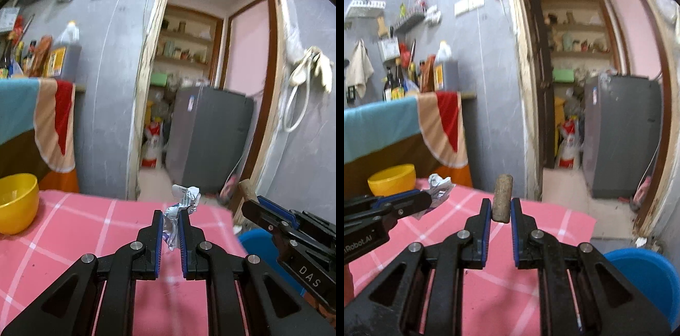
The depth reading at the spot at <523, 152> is 26.8 inches.
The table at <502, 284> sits 5.9 inches from the camera.
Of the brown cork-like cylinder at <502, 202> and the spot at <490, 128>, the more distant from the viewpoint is the spot at <490, 128>.
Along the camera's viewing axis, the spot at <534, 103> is 23.6 inches out.
